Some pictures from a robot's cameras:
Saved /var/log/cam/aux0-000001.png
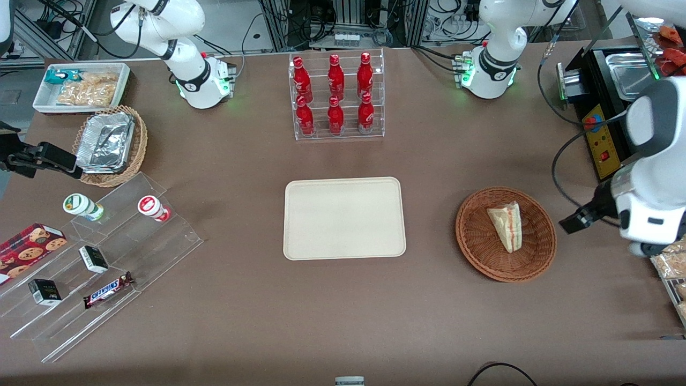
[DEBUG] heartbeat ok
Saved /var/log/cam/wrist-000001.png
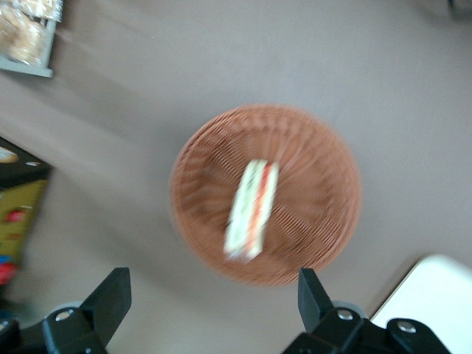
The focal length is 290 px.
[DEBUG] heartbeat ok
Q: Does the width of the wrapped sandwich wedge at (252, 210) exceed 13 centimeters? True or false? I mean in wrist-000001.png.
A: false
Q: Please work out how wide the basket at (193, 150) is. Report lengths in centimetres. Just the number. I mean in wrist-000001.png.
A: 28.9
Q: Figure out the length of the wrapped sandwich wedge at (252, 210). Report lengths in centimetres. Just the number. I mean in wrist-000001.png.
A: 15.5
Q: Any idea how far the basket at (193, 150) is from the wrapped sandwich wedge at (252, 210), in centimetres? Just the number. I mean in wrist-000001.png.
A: 12.8
